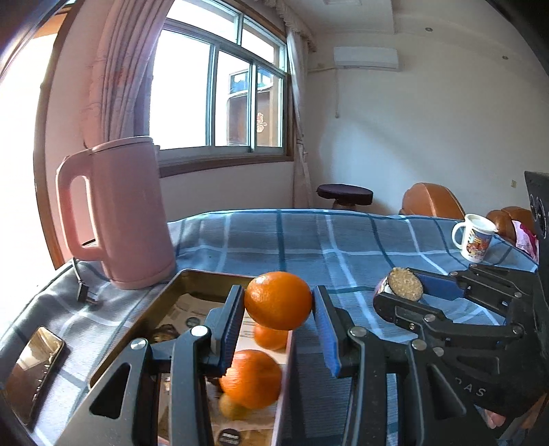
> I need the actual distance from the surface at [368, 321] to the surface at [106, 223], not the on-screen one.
About 38.1 cm.
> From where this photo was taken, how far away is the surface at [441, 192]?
About 114.1 cm.
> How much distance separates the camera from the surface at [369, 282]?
About 30.5 cm.
